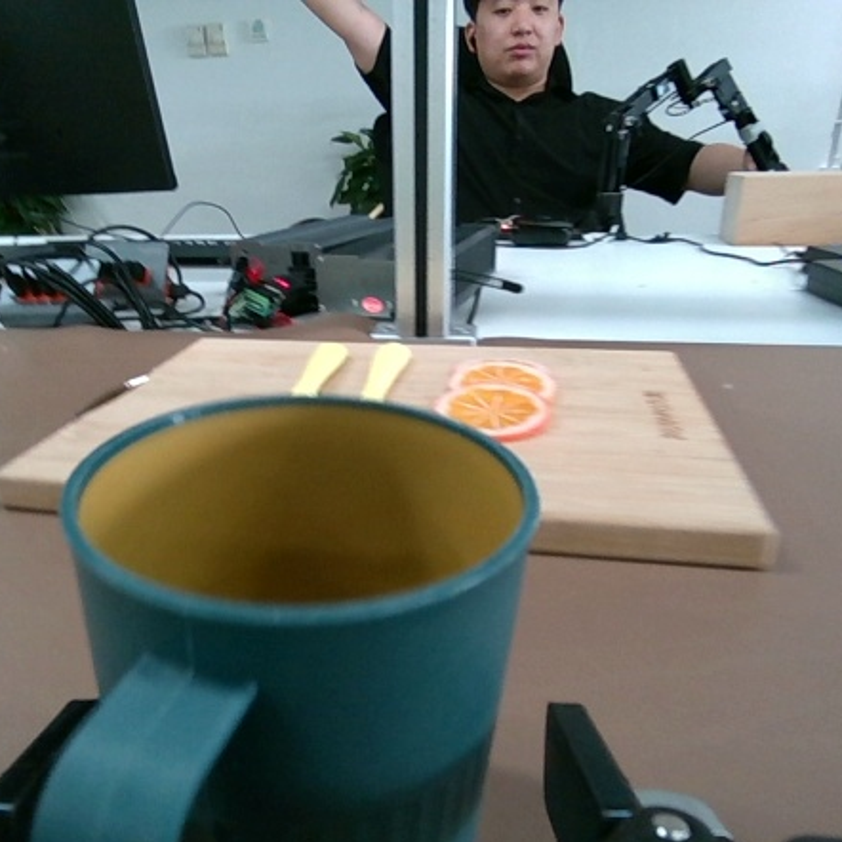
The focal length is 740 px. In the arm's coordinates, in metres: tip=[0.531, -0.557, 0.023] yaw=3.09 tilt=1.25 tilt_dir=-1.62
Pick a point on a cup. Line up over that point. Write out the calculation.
Cup: at (301, 562)
Going straight down, the gripper lands at: (334, 834)
Gap right in the image: about -0.005 m
Gap up in the image: about 0.021 m
Image right, in the arm's axes = (cos(yaw), sin(yaw)) = (cos(3.09), sin(3.09)) = (-0.999, 0.052)
Image up, in the arm's axes = (-sin(yaw), cos(yaw)) = (-0.052, -0.999)
Move = gap right * image right + gap up * image up = -0.005 * (-0.999, 0.052) + 0.021 * (-0.052, -0.999) = (0.004, -0.021) m
Target = tip + move = (0.531, -0.557) + (0.004, -0.021) = (0.535, -0.578) m
Distance to move = sqrt(0.004^2 + (-0.021)^2) = 0.021 m
Lined up to begin with (within 0.02 m)? 0.021 >= 0.02, so no
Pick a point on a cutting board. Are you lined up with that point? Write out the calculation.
Cutting board: at (641, 477)
Going straight down, the gripper lands at: (334, 834)
Gap right in the image: about 0.124 m
Gap up in the image: about 0.159 m
Image right, in the arm's axes = (cos(yaw), sin(yaw)) = (cos(3.09), sin(3.09)) = (-0.999, 0.052)
Image up, in the arm's axes = (-sin(yaw), cos(yaw)) = (-0.052, -0.999)
Move = gap right * image right + gap up * image up = 0.124 * (-0.999, 0.052) + 0.159 * (-0.052, -0.999) = (-0.132, -0.152) m
Target = tip + move = (0.531, -0.557) + (-0.132, -0.152) = (0.399, -0.709) m
Distance to move = sqrt((-0.132)^2 + (-0.152)^2) = 0.201 m
Lined up (within 0.02 m)? 0.201 >= 0.02, so no
